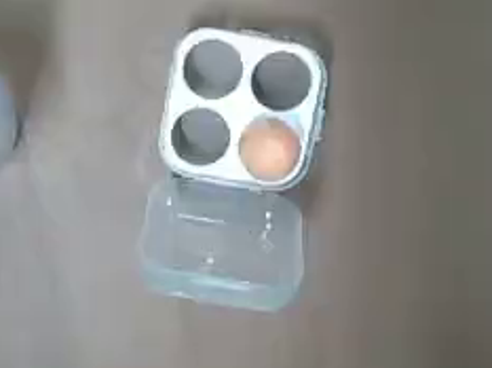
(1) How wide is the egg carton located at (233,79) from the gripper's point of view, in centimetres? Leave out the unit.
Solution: 10.7
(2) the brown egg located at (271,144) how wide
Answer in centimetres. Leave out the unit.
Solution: 4.0
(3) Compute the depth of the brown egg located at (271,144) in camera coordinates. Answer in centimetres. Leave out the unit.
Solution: 54.8
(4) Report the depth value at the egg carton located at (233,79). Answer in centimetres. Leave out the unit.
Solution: 56.7
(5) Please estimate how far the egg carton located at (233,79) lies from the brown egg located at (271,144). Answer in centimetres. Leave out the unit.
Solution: 5.6
